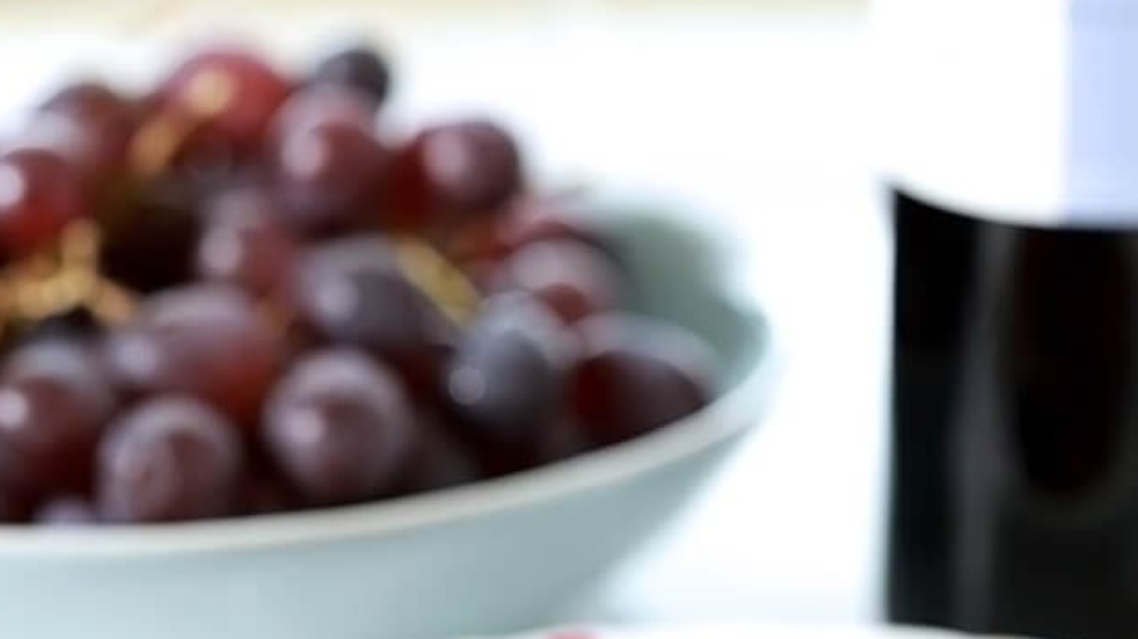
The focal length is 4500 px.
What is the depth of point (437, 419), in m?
0.723
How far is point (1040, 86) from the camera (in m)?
0.662
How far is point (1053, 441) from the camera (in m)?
0.696
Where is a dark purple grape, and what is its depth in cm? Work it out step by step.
Pixel: (199, 350)
Opposite edges: (106, 339), (283, 359)
Size in the image = √((283 - 106)² + (359 - 339)²) = 178 px
Physical size ≈ 2.8 cm
Distance from the camera = focal length · physical size / size in the image = 4500 · 2.8 / 178 = 70.8 cm
